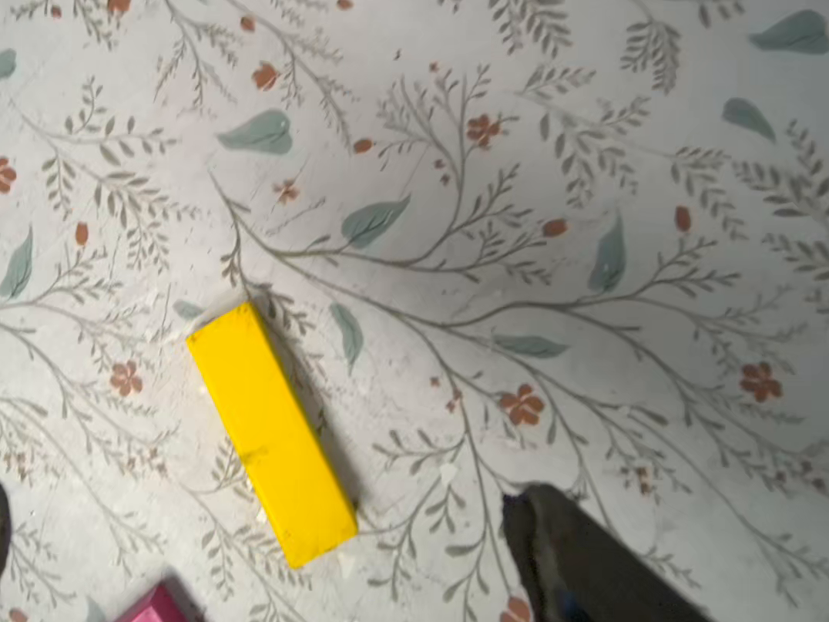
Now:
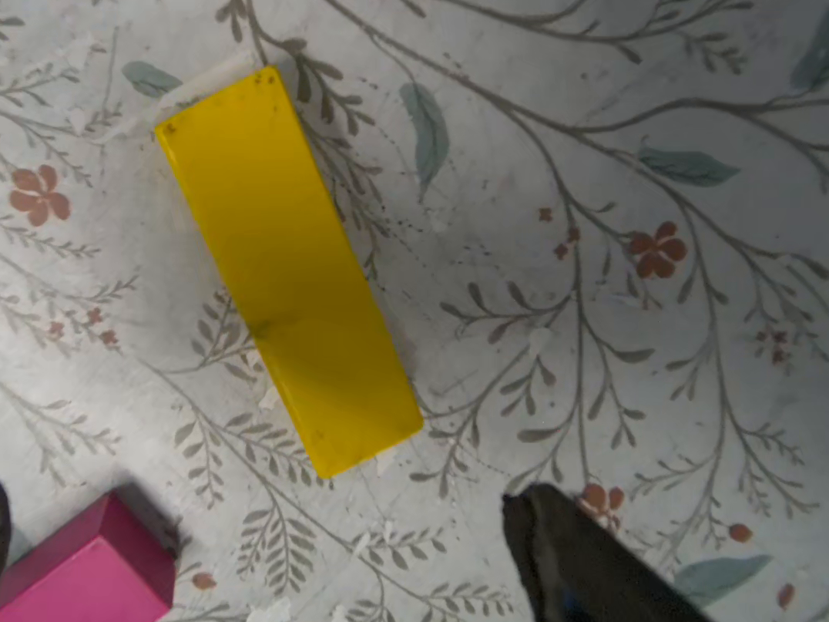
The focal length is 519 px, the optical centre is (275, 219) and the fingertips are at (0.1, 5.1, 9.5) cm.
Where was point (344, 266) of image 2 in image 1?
[293, 417]
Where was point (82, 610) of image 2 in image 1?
out of view
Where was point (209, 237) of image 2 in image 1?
[214, 400]
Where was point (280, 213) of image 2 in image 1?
[256, 385]
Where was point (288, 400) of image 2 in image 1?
[267, 508]
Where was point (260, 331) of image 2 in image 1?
[246, 458]
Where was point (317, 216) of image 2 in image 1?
[275, 386]
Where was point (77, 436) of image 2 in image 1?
[140, 538]
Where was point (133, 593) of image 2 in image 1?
out of view
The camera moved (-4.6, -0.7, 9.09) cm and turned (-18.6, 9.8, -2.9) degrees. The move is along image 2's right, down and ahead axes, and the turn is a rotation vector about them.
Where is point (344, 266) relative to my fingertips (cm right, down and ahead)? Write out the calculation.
In image 1: (293, 417)
Lens distortion: small
Without the rotation = (293, 417) rotated by (18.6, -9.8, 2.9) degrees = (199, 239)
Parallax in x = 199 - 344 = -145 px
Pixels from centre = 199 - 275 = -76 px
Depth = (focal length · move right - pixels from centre · move ahead) / parallax = (519 · (-4.6) - (-76) · 9.09) / (-145) = (-2387.4 - (-690.84)) / (-145) = -1696.56 / (-145) = 11.7 cm
Right of the camera = (x - centre x) · depth / focal length = (344 - 275) · 11.7 / 519 = 1.6 cm
Down from the camera = (y - centre y) · depth / focal length = (266 - 219) · 11.7 / 519 = 1.1 cm
Offset = (right, down, depth) - fingertips = (1.6, 1.1, 11.7) - (0.1, 5.1, 9.5) = (1.5, -4.0, 2.2) cm
Is that point where the fingertips would close? no
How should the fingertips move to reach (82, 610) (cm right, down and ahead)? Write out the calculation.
In image 1: out of view, so can't triangulate
Depth by eye ≈ 13.2 cm
Right of the camera ≈ -4.9 cm
Down from the camera ≈ 9.3 cm
Offset = (right, down, depth) - fingertips = (-4.9, 9.3, 13.2) - (0.1, 5.1, 9.5) = (-5.0, 4.2, 3.7) cm
Is that point where the fingertips would close? no
